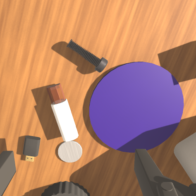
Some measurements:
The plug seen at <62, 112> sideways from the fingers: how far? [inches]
0.6 inches to the left
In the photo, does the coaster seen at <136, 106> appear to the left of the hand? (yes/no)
no
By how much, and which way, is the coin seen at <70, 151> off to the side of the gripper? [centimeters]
1.0 centimeters to the left
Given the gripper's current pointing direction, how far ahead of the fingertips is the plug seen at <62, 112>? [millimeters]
54 millimeters
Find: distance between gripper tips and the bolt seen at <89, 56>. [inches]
3.3 inches
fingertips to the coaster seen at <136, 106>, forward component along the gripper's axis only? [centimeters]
6.7 centimeters
